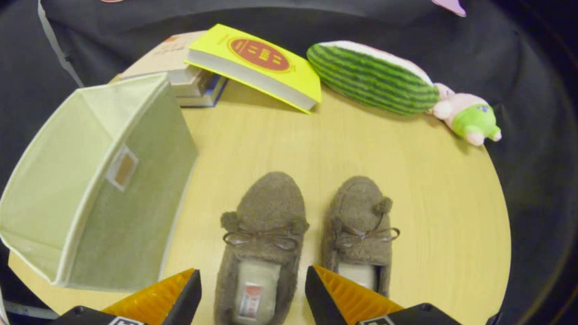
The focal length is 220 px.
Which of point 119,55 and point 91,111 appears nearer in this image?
point 91,111

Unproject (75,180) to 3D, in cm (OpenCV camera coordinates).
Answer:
(-34.6, 2.0, 24.4)

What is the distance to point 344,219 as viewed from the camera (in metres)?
0.232

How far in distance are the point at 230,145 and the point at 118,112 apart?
0.199 meters

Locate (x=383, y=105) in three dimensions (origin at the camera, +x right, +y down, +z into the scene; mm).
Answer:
(200, -141, 433)

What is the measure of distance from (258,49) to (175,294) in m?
0.476

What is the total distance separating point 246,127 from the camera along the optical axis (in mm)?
407

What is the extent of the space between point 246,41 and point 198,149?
28.5 cm

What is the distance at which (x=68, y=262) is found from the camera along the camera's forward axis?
0.087 meters

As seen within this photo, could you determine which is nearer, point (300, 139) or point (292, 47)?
point (300, 139)

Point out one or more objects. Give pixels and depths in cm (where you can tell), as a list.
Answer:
- storage box (100, 186): 13.6 cm
- bow (258, 240)
- round light wooden table (423, 207): 32.4 cm

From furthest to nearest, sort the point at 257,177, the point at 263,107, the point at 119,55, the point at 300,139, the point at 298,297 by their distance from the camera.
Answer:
the point at 119,55
the point at 263,107
the point at 300,139
the point at 257,177
the point at 298,297

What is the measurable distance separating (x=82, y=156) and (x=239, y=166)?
10.99 inches

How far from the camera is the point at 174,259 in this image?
0.244 metres

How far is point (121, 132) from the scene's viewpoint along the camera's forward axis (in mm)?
163

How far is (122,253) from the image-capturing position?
16.0 cm

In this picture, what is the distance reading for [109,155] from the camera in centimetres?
14.7

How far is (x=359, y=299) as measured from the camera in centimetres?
9.2
